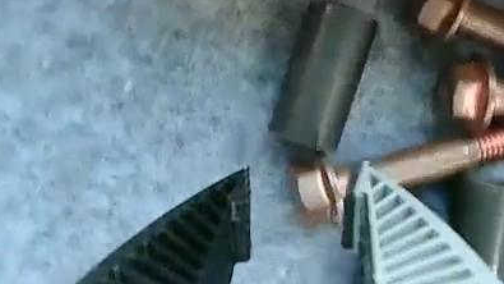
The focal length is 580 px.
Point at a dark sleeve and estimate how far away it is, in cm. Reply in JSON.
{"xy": [324, 78], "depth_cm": 12.5}
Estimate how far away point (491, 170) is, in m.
0.146
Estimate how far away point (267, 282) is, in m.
0.140
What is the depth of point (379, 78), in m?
0.140
